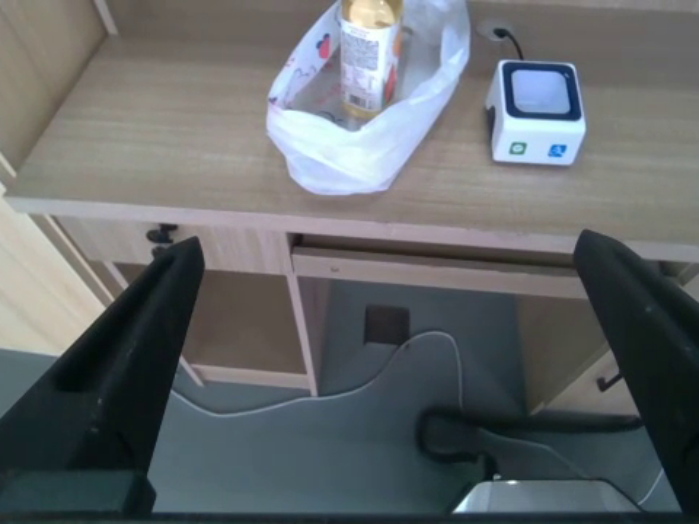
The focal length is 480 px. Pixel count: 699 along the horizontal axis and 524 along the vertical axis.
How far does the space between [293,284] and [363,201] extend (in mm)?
212

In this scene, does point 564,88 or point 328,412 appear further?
point 328,412

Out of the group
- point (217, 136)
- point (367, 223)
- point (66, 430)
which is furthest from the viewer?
point (217, 136)

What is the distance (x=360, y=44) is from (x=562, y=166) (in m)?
0.27

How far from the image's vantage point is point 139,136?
582 millimetres

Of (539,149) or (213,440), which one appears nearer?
(539,149)

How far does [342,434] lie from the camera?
1.06m

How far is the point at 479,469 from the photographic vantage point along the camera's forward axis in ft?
3.35

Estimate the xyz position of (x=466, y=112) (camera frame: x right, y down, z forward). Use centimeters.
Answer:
(14.5, -18.6, 61.4)

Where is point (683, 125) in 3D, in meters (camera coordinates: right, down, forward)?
(0.411, -0.167, 0.607)

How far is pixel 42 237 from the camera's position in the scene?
659 millimetres

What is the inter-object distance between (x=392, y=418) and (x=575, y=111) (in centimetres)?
76.7

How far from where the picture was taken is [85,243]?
24.15 inches

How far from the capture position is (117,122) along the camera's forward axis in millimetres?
594

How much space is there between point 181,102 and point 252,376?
0.63 m

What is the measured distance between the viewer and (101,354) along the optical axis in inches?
3.52

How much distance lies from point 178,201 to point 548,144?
407 mm

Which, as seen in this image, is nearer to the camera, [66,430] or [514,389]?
[66,430]

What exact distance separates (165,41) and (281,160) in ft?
1.01

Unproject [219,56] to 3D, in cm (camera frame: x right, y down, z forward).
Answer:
(-18.4, -28.8, 68.0)

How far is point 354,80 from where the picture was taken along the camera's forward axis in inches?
22.32

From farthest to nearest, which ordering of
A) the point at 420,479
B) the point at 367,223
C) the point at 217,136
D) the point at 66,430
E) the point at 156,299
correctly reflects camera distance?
1. the point at 420,479
2. the point at 217,136
3. the point at 367,223
4. the point at 156,299
5. the point at 66,430

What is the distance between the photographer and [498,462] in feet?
3.39
